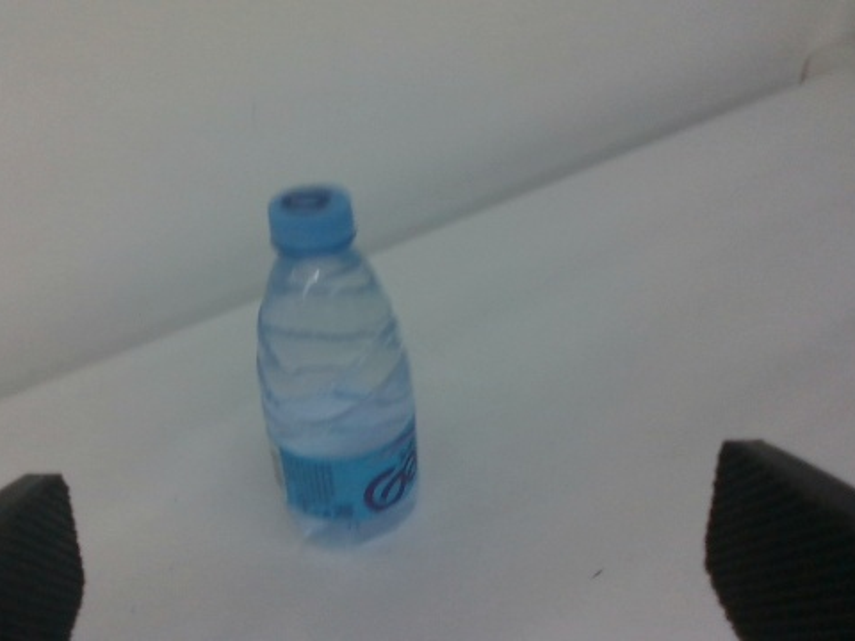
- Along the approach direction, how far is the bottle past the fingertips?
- ~0.186 metres
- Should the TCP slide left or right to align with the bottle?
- left
